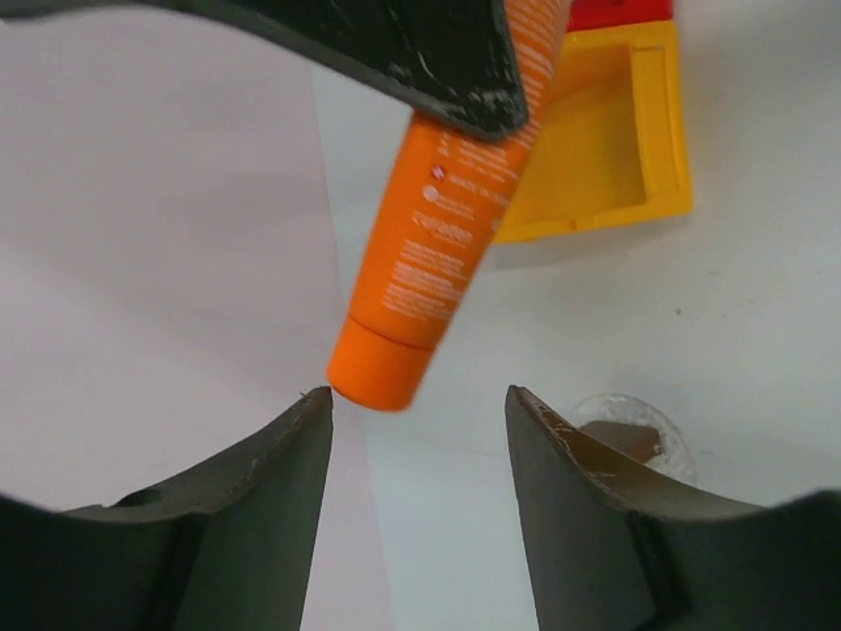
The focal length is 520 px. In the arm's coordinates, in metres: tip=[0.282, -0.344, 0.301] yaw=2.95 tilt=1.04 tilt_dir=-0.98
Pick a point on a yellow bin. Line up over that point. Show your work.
Yellow bin: at (609, 164)
Spot straight below the gripper: (418, 380)
Gap right in the picture ≈ -0.111 m (as if seen from straight overhead; perspective puts the point's pixel right of the landing spot)
Gap up in the picture ≈ 0.079 m
Picture right, in the arm's axes = (cos(yaw), sin(yaw)) = (cos(2.95), sin(2.95)) = (-0.982, 0.190)
Picture up, in the arm's axes = (-sin(yaw), cos(yaw)) = (-0.190, -0.982)
Move = gap right × picture right + gap up × picture up = -0.111 × (-0.982, 0.190) + 0.079 × (-0.190, -0.982) = (0.094, -0.099) m
Goal = tip + move = (0.282, -0.344) + (0.094, -0.099) = (0.376, -0.443) m
Length of the move = √(0.094² + (-0.099)²) = 0.137 m
Lined up before the move (within 0.02 m)? 0.137 ≥ 0.02, so no
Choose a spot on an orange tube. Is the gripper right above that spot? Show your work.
Orange tube: at (454, 183)
Spot straight below the gripper: (418, 380)
Gap right in the picture ≈ 0.010 m
Gap up in the picture ≈ 0.055 m
Picture right, in the arm's axes = (cos(yaw), sin(yaw)) = (cos(2.95), sin(2.95)) = (-0.982, 0.190)
Picture up, in the arm's axes = (-sin(yaw), cos(yaw)) = (-0.190, -0.982)
Move = gap right × picture right + gap up × picture up = 0.010 × (-0.982, 0.190) + 0.055 × (-0.190, -0.982) = (-0.020, -0.052) m
Goal = tip + move = (0.282, -0.344) + (-0.020, -0.052) = (0.262, -0.396) m
Length of the move = √((-0.020)² + (-0.052)²) = 0.056 m
Lined up (within 0.02 m)? 0.056 ≥ 0.02, so no
